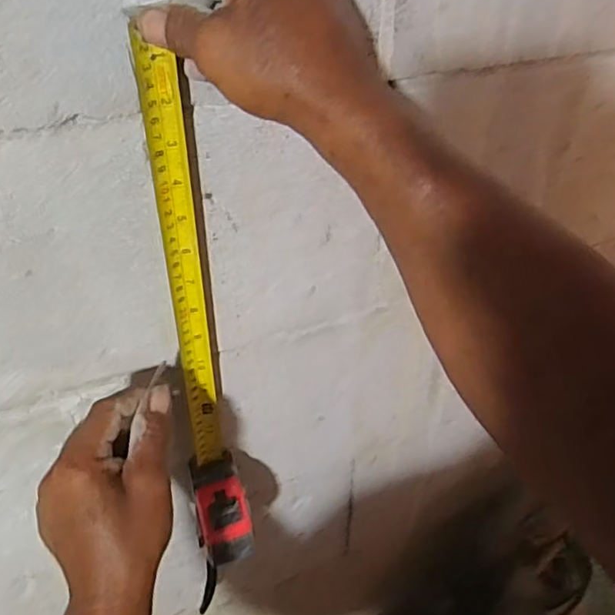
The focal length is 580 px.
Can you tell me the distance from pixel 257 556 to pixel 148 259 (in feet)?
1.438

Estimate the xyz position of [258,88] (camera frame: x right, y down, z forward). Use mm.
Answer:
(-22, -96, 246)

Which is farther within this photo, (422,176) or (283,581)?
(283,581)

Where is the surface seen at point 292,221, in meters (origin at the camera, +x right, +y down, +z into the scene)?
(-0.011, -0.063, 0.415)

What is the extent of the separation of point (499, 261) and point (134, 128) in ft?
0.724

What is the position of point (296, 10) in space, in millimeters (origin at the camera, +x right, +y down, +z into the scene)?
(-5, -127, 238)

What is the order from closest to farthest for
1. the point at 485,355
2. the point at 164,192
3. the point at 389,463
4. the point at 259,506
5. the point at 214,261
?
the point at 485,355, the point at 164,192, the point at 214,261, the point at 259,506, the point at 389,463

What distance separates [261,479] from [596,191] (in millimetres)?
424

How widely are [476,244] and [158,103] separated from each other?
0.195 metres

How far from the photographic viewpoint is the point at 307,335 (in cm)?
49.8

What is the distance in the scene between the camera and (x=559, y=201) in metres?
0.519

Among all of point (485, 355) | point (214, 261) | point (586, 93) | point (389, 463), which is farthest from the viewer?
point (389, 463)

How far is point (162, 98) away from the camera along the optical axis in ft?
1.028

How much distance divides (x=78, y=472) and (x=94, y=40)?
0.241 meters

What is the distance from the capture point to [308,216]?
1.366 ft

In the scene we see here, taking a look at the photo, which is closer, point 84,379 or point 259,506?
point 84,379

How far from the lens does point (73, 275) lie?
36.6cm

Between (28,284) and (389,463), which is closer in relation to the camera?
(28,284)

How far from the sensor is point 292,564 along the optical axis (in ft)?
2.300

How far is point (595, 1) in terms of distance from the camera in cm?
41.1

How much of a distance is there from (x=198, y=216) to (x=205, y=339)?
0.100 m

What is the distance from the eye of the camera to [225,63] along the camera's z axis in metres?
0.244

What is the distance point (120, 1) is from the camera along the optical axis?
11.20 inches
